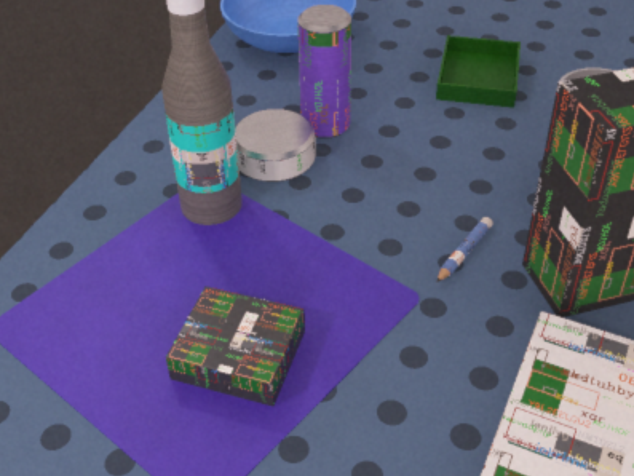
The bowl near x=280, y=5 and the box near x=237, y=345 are 22.7 in apart.
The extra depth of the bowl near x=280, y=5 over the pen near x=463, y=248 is 12.9 in.
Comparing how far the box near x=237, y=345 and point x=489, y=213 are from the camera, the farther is point x=489, y=213.
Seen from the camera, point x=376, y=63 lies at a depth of 39.7 in.
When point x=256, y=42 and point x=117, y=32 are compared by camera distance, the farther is point x=117, y=32.
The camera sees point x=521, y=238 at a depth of 31.0 in.
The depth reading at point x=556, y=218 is 26.8 in.
